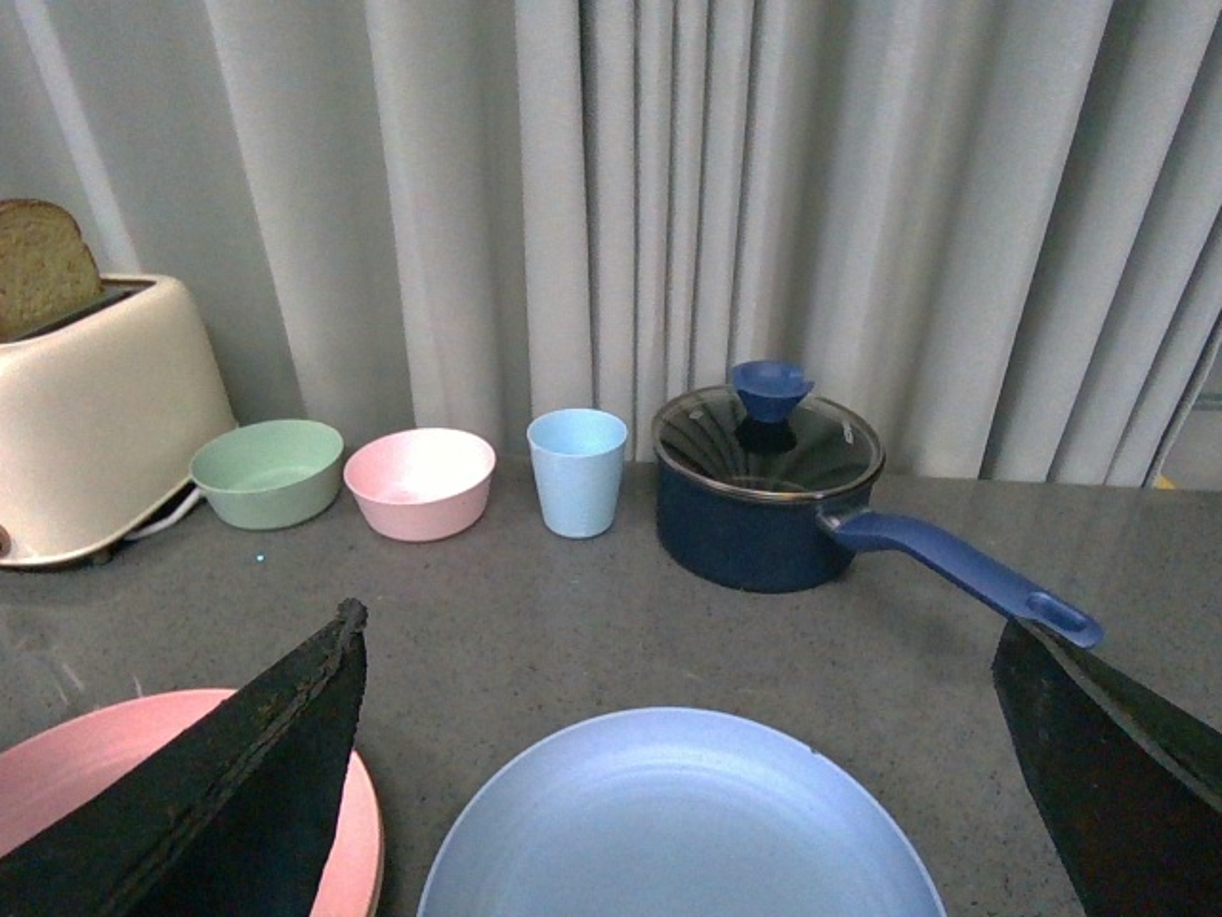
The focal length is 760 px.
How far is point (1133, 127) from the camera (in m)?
0.52
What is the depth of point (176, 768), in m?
0.07
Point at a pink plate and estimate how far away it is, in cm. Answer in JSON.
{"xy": [113, 736], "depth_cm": 39.3}
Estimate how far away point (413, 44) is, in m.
0.52
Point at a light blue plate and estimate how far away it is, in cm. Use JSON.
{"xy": [676, 822], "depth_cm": 37.7}
